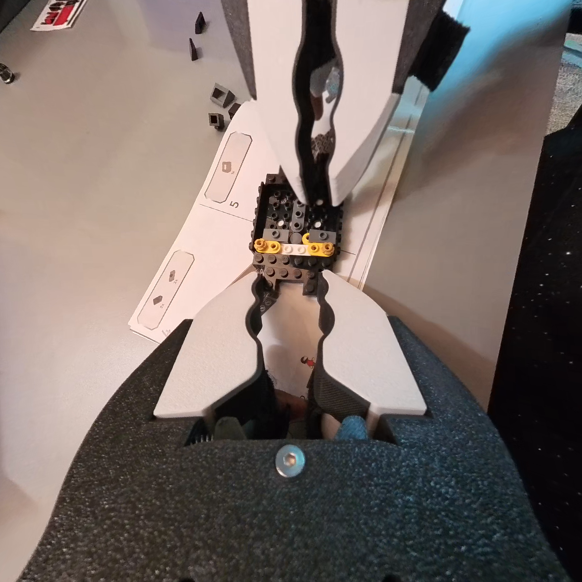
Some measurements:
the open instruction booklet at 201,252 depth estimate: 16.6 cm.
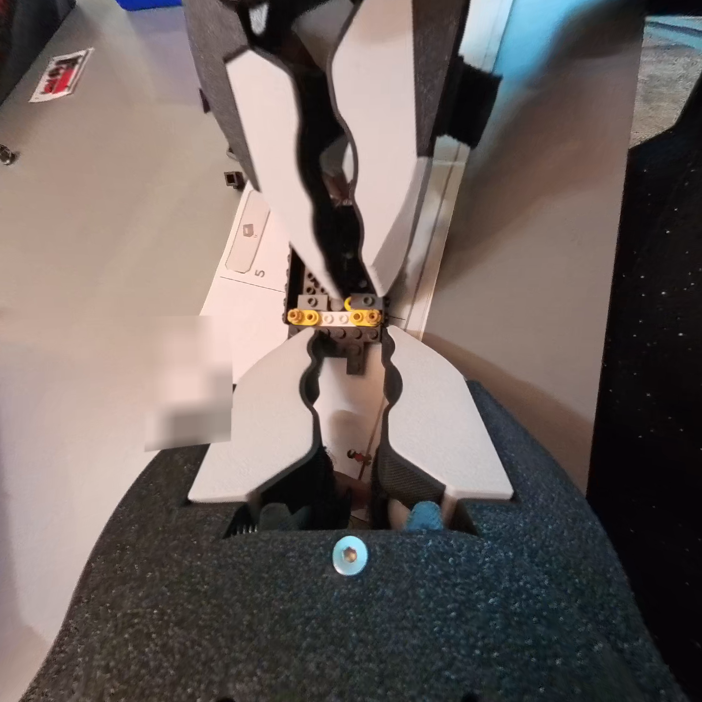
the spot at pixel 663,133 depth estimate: 16.1 cm.
